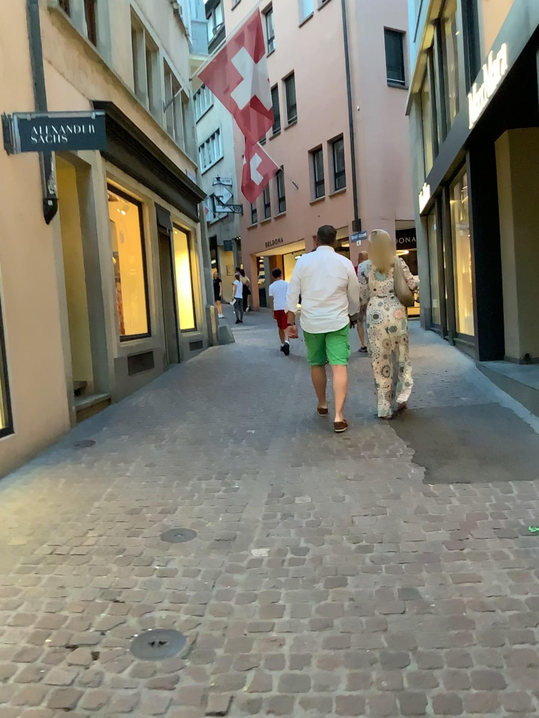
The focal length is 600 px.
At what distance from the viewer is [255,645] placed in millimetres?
2205

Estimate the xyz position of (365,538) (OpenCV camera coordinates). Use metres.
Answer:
(0.49, 0.94, 3.00)

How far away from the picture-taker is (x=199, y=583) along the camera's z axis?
2686mm

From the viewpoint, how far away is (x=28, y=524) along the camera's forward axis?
3.49 meters

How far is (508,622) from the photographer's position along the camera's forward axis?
7.11 feet

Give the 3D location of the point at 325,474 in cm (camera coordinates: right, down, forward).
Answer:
(39, 84, 406)

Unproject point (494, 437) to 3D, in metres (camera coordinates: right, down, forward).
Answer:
(1.68, 0.64, 4.44)

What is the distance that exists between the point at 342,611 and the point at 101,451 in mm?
3125

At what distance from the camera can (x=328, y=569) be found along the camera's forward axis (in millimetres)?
2713

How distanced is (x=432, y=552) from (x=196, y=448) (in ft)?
8.33

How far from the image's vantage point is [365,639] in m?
2.16

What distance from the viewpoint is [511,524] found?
2.97 m

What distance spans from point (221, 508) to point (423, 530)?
121 cm

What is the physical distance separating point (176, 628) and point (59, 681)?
18.5 inches

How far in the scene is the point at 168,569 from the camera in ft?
9.28

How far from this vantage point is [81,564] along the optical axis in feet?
9.61
